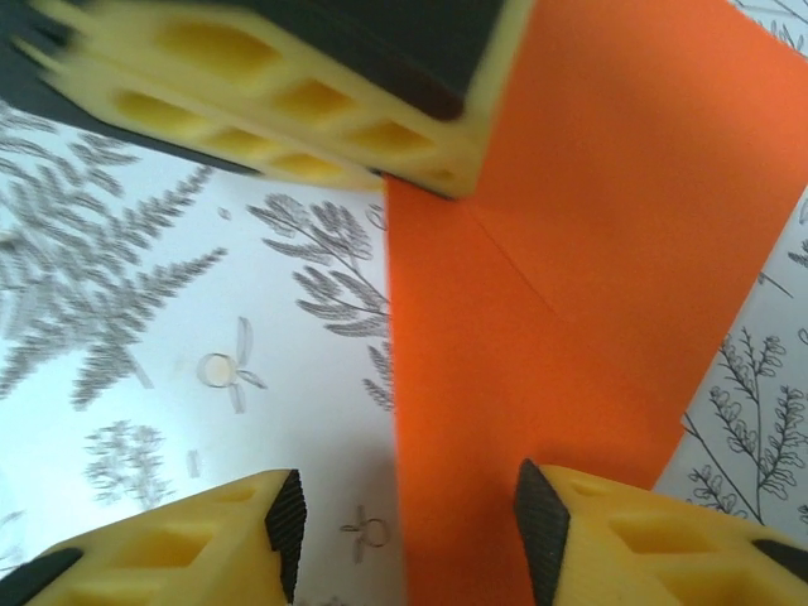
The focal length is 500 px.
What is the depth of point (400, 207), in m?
0.123
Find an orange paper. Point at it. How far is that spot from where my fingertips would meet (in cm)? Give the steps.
Where the fingertips would meet: pixel (414, 490), depth ≈ 9.3 cm
Orange paper: pixel (568, 299), depth ≈ 12.3 cm
Ahead = object depth − fingertip depth = 12.3 − 9.3 = 3.0 cm
Right of the fingertips ≈ 3.9 cm
Down from the fingertips ≈ -3.6 cm
Total distance = √(ahead² + right² + down²) = √(3.0² + 3.9² + (-3.6)²) = 6.1 cm
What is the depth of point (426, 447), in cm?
11.1
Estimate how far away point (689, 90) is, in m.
0.135
